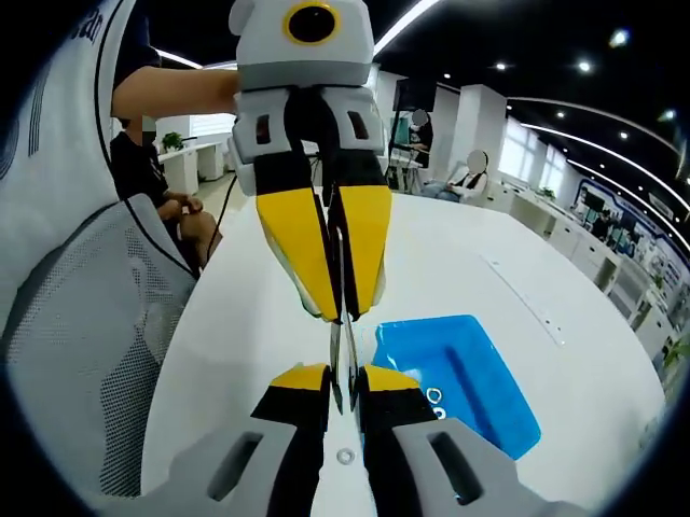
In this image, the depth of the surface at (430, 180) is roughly 262.6 cm.
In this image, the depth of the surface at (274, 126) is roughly 8.9 cm.
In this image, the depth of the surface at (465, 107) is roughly 319.3 cm.
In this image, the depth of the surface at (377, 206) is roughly 8.4 cm.
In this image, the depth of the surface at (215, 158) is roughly 316.6 cm.
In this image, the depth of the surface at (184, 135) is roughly 316.7 cm.
